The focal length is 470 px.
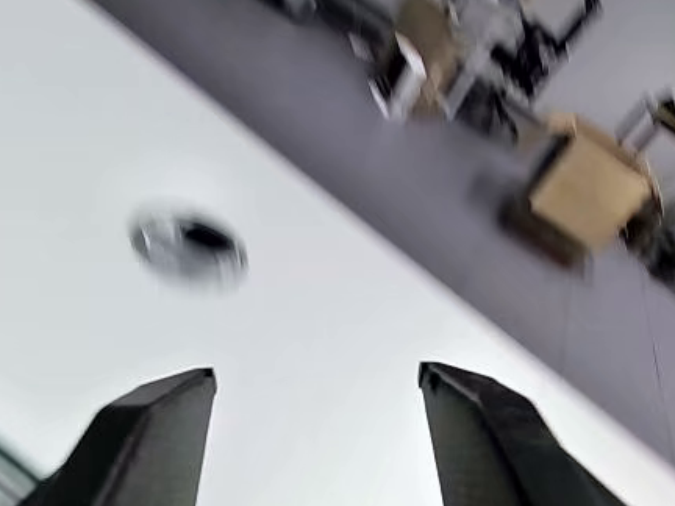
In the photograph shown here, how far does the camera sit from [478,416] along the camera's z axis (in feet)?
0.225

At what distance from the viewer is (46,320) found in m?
0.225

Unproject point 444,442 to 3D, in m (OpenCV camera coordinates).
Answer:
(0.020, 0.035, 0.084)

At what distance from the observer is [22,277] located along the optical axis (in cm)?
23.7

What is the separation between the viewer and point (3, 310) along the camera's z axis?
0.721 feet

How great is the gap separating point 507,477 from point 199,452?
0.180 ft

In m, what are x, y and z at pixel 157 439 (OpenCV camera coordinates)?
(-0.027, 0.028, 0.068)

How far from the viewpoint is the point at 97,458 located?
5.8 cm

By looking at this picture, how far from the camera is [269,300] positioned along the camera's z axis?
0.298 m

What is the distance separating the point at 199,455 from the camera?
0.084m

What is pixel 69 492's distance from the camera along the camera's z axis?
0.053 m

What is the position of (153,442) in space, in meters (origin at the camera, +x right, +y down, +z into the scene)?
(-0.027, 0.028, 0.066)

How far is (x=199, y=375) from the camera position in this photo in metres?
0.085
